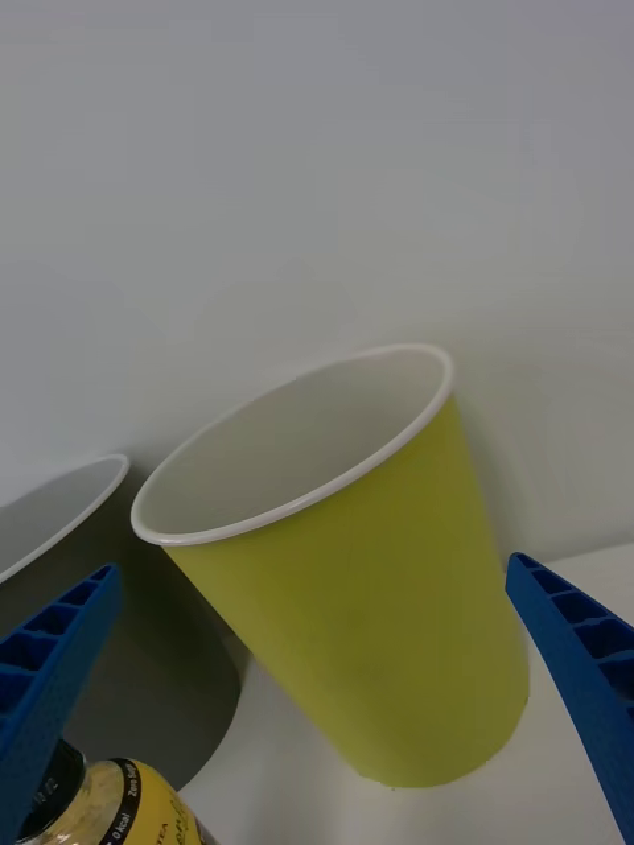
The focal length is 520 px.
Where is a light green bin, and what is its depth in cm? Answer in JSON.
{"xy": [385, 634], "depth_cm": 26.0}
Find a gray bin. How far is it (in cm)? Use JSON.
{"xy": [172, 687], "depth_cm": 38.0}
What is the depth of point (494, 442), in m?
0.398
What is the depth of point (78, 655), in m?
0.115
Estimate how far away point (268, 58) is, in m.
0.313
